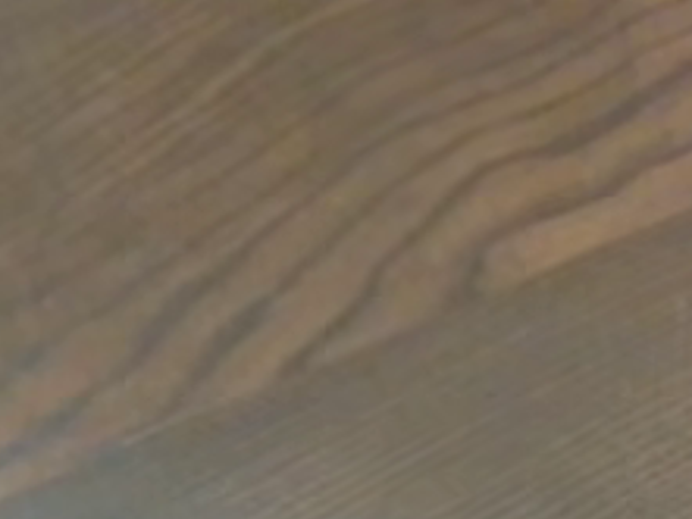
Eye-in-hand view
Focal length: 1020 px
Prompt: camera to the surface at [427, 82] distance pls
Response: About 15.8 inches from the camera.

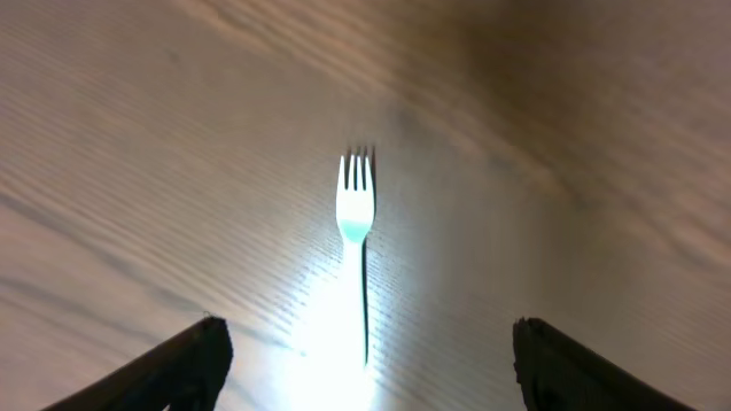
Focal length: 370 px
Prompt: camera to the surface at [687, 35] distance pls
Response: About 8.7 inches from the camera.

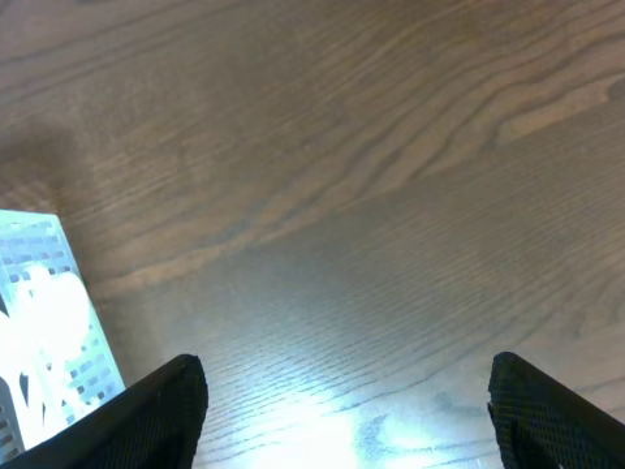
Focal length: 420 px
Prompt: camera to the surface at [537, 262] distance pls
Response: About 13.7 inches from the camera.

